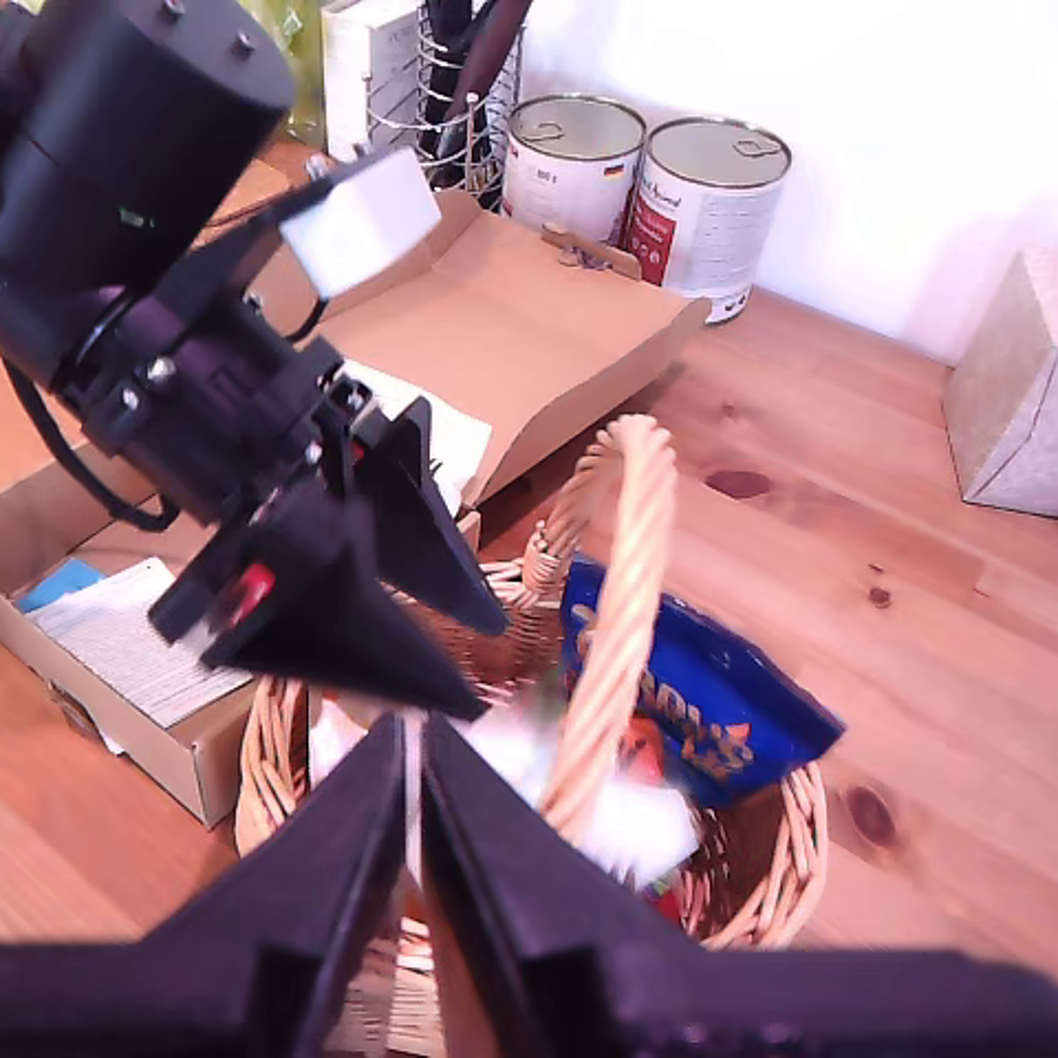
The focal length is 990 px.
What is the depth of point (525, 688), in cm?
46.8
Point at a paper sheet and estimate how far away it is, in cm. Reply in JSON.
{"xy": [100, 622], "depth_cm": 54.6}
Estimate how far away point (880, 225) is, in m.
0.730
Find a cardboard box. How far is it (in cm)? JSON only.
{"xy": [1015, 395], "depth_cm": 60.3}
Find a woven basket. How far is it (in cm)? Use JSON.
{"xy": [757, 876], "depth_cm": 37.6}
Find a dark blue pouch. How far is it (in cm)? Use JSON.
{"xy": [741, 726], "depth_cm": 35.7}
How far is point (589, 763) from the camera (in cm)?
23.4
